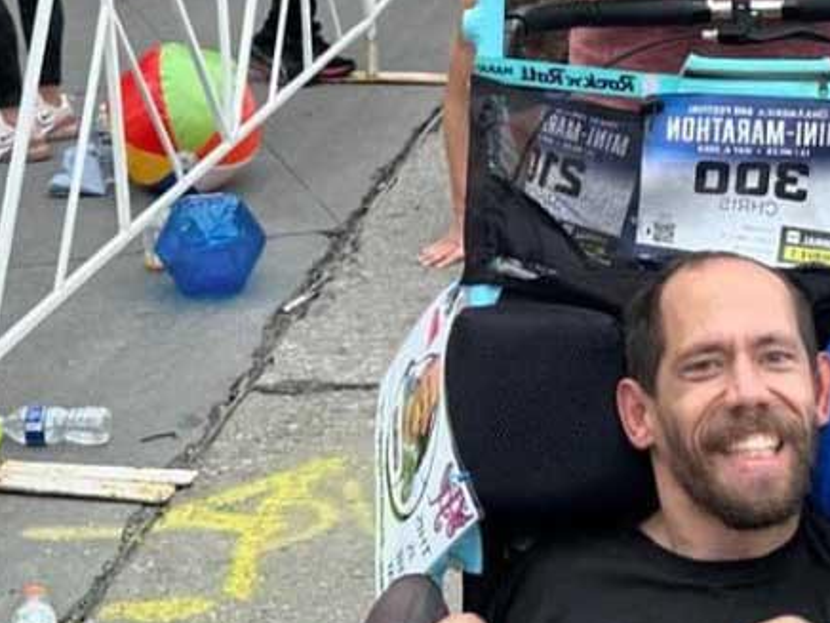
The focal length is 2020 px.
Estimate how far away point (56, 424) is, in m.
4.53
